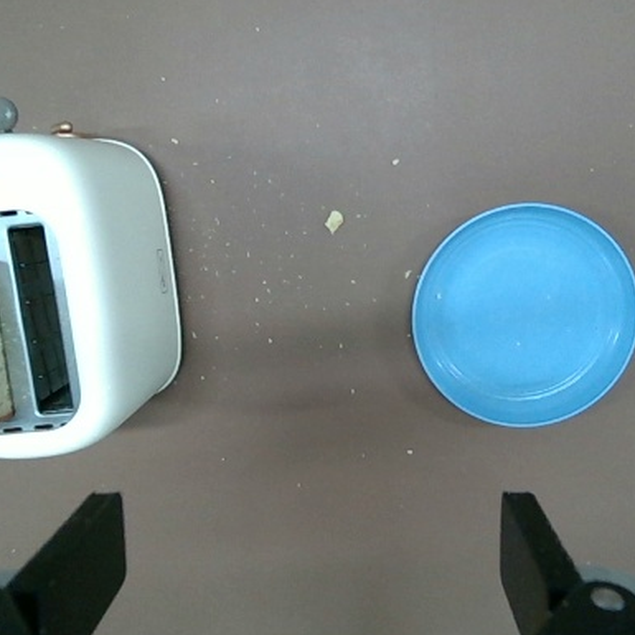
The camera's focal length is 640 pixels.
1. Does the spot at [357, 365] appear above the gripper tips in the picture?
yes
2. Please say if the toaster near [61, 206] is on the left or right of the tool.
left
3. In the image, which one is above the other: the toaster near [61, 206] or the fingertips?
the toaster near [61, 206]
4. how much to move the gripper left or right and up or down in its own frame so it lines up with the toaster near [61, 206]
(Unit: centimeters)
left by 18.1cm, up by 7.7cm
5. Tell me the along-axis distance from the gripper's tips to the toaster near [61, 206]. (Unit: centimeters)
25.7cm
